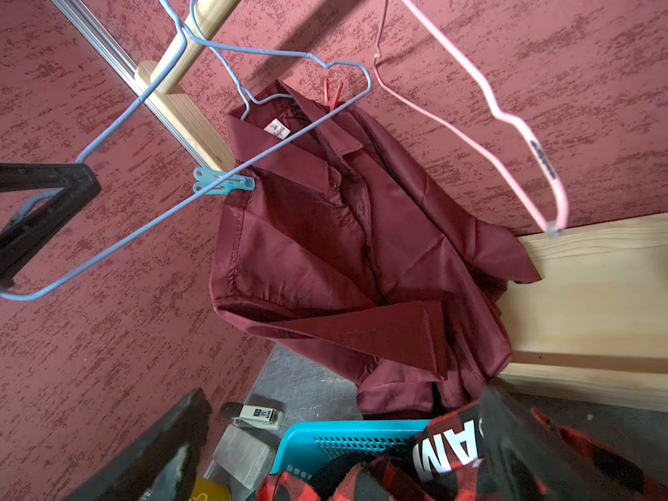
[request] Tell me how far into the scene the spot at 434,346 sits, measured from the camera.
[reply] 34.1 centimeters
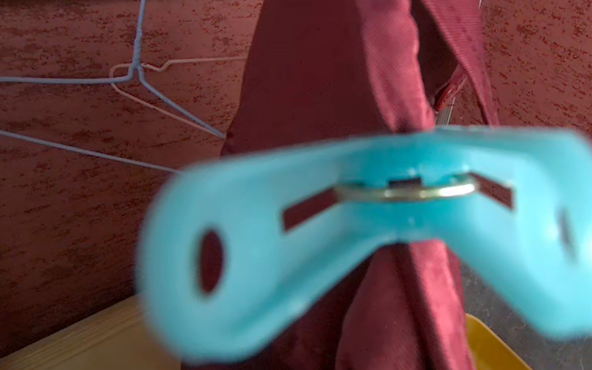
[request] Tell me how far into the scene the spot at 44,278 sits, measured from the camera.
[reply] 73.2 centimeters
